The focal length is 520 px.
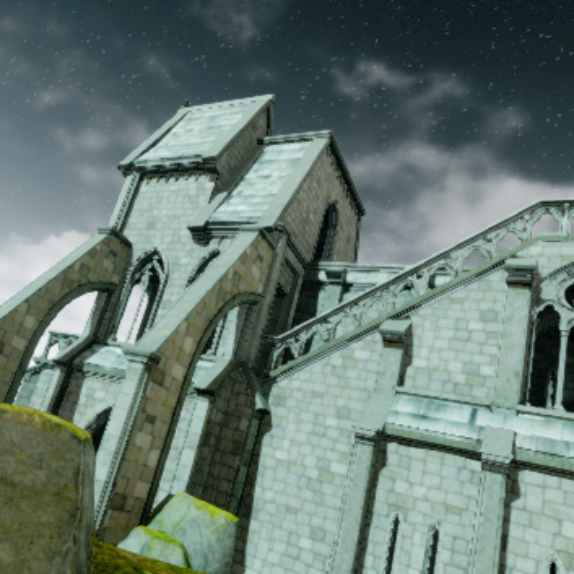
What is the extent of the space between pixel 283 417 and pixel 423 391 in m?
4.46

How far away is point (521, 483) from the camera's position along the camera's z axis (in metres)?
13.4

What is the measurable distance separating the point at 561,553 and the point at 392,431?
4.41 meters

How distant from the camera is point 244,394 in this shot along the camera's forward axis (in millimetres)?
17212

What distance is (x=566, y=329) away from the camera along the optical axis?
1557 cm

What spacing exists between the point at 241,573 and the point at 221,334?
7769mm

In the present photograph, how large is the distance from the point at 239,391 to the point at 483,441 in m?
7.38

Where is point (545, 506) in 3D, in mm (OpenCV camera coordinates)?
(5905, 5163, 13000)

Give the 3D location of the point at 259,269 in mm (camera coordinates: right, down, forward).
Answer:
(-1086, -607, 18437)

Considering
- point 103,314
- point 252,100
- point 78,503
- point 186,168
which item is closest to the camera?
point 78,503

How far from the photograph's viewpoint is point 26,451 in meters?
5.18

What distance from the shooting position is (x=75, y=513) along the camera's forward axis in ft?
16.8

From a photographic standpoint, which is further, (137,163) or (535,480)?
(137,163)

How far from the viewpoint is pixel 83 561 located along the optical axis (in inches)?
208

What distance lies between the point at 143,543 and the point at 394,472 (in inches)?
270

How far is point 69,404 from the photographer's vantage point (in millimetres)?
18736

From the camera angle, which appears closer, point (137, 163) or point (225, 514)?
point (225, 514)

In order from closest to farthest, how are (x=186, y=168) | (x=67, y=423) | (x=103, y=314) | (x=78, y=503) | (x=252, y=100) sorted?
(x=78, y=503)
(x=67, y=423)
(x=103, y=314)
(x=186, y=168)
(x=252, y=100)

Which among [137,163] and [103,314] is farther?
[137,163]

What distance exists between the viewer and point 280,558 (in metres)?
15.2

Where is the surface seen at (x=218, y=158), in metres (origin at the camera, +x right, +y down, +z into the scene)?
(-3.00, -5.37, 21.97)

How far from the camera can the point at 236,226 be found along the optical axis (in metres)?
20.2

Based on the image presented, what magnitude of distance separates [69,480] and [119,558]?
1300 millimetres
